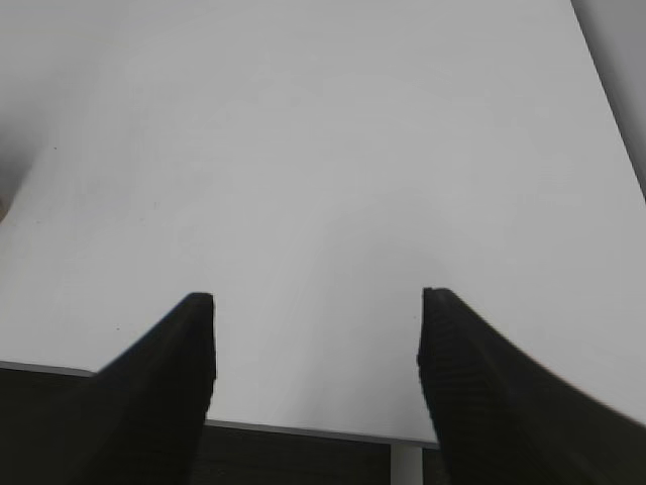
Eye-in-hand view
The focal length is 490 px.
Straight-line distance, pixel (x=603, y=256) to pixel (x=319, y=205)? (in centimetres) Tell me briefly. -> About 23.9 centimeters, straight-line.
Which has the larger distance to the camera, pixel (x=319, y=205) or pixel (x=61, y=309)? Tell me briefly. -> It would be pixel (x=319, y=205).
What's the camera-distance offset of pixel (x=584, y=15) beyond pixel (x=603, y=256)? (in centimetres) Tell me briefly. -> Roughly 22.2 centimeters.
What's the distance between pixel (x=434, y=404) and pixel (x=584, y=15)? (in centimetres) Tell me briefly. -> 67.7 centimeters
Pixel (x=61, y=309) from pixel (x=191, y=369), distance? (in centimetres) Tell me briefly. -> Looks like 32.6 centimeters.
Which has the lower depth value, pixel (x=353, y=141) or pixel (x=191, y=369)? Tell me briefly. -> Pixel (x=191, y=369), by the look of it.
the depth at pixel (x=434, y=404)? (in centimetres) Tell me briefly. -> Close to 11.0 centimeters.
